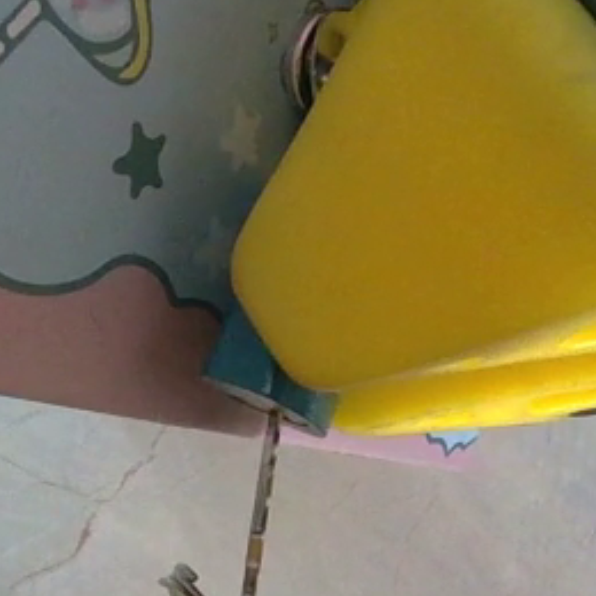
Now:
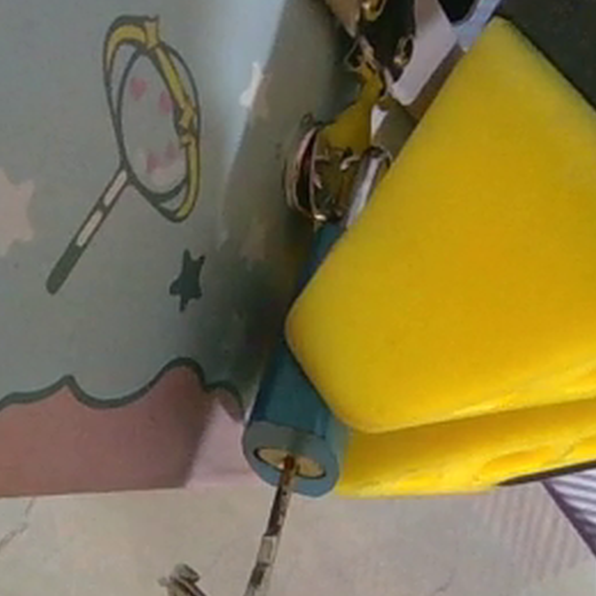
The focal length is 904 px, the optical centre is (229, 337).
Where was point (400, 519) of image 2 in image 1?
[557, 457]
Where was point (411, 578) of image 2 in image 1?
[569, 516]
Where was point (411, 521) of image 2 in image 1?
[571, 459]
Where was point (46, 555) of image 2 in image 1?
[173, 485]
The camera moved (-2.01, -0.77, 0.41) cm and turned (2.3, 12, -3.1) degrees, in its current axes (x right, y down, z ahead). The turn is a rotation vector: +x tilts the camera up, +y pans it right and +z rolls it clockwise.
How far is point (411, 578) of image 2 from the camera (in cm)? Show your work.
Match in image 1: (569, 516)
Lens distortion: small
With the camera's turn undone = (569, 516) rotated by (-2.3, -12, 3.1) degrees = (358, 556)
Shift in x = 358 - 411 = -53 px
Pixels from centre = 358 - 229 = 129 px
Depth = (focal length * move right - pixels from centre * move ahead) / shift = (904 * (-2.01) - 129 * 0.41) / (-53) = (-1817.04 - 52.89) / (-53) = -1869.93 / (-53) = 35.3 cm
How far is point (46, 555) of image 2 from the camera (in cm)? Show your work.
Match in image 1: (173, 485)
Lens distortion: small
With the camera's turn undone = (173, 485) rotated by (-2.3, -12, 3.1) degrees = (-33, 520)
Shift in x = -33 - 46 = -79 px
Pixels from centre = -33 - 229 = -262 px
Depth = (focal length * move right - pixels from centre * move ahead) / shift = (904 * (-2.01) - (-262) * 0.41) / (-79) = (-1817.04 - (-107.42)) / (-79) = -1709.62 / (-79) = 21.6 cm
